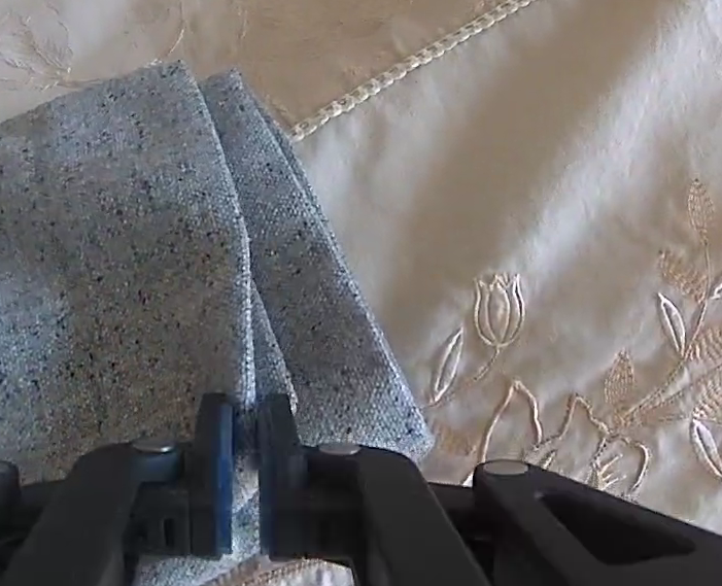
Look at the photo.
Question: Estimate how far from the lens the surface at [511, 192] is. Report lengths in millimetres. Roughly is fine. Tell me briefly.
Answer: Estimated at 217 millimetres.

Question: Estimate how far from the lens the surface at [631, 142] is. Report lengths in millimetres. Roughly is fine. Tell me briefly.
Answer: Estimated at 214 millimetres.

Question: Estimate how far from the lens the surface at [299, 114] is. Report lengths in millimetres. Roughly is fine. Tell me briefly.
Answer: Estimated at 227 millimetres.

Question: Estimate how far from the lens the surface at [265, 43] is. Report lengths in millimetres. Roughly is fine. Tell me briefly.
Answer: Estimated at 245 millimetres.

Question: Estimate how far from the lens the surface at [674, 38] is. Report lengths in millimetres. Roughly is fine. Tell me briefly.
Answer: Estimated at 214 millimetres.

Question: Estimate how far from the lens the surface at [564, 210] is. Report lengths in millimetres. Roughly is fine. Tell me briefly.
Answer: Estimated at 214 millimetres.

